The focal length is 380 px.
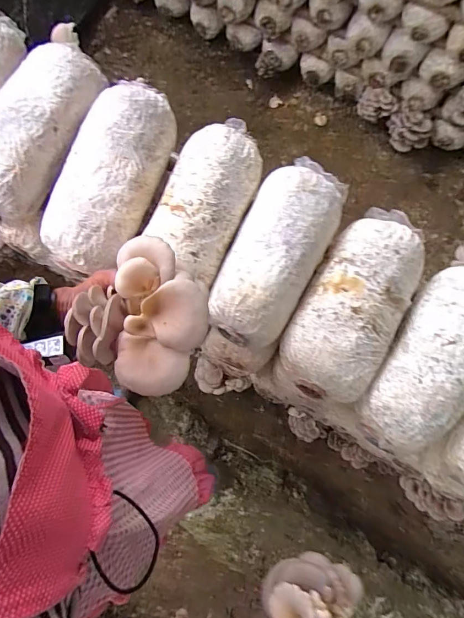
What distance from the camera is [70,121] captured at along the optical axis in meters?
0.670

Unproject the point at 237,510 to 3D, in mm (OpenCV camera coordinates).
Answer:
(17, 659, 1213)

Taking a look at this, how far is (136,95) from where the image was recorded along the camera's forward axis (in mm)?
633

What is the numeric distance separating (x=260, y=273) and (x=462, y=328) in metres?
0.328

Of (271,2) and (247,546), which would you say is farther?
(271,2)

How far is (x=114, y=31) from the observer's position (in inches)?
63.77

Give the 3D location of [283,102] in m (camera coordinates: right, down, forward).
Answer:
(0.213, -0.870, 1.674)

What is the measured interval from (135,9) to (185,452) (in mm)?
1802

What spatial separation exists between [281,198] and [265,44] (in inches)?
51.11

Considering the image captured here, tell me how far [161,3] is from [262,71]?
494 mm

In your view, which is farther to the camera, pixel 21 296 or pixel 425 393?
pixel 425 393

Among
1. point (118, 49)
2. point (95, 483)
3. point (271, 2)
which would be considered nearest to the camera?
point (95, 483)

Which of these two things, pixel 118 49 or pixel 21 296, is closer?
pixel 21 296

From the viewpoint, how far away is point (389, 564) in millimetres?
1197

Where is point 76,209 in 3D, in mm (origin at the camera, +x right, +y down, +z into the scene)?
(-258, -164, 625)

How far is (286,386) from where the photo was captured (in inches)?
30.21

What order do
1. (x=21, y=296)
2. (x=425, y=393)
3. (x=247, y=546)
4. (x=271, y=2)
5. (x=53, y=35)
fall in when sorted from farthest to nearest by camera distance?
(x=271, y=2) > (x=247, y=546) > (x=53, y=35) > (x=425, y=393) > (x=21, y=296)

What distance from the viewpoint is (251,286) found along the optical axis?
606mm

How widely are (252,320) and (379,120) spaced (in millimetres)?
1398

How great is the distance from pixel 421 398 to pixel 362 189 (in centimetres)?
122.7

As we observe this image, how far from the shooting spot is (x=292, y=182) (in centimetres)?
62.9

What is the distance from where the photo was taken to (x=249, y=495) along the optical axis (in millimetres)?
1229

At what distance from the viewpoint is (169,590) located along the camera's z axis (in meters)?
1.296
